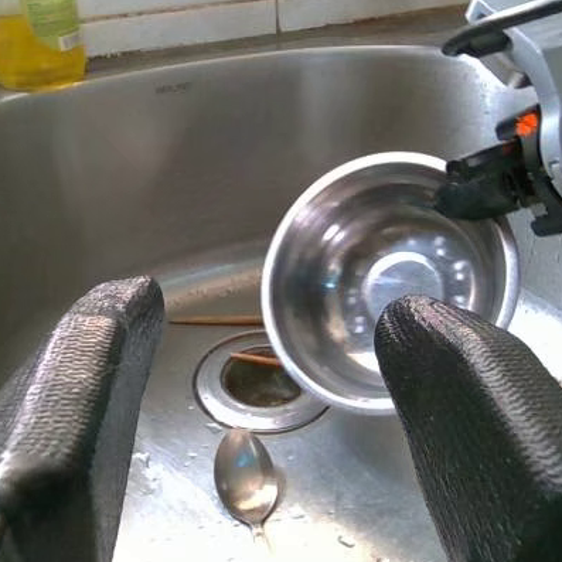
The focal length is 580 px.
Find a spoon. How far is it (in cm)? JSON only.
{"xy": [245, 470], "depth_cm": 33.0}
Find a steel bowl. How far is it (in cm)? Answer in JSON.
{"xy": [364, 241], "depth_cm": 35.9}
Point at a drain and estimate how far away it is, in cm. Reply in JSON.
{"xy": [251, 395], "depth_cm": 41.2}
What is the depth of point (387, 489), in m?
0.33
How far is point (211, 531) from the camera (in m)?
0.32
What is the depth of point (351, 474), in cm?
34.4
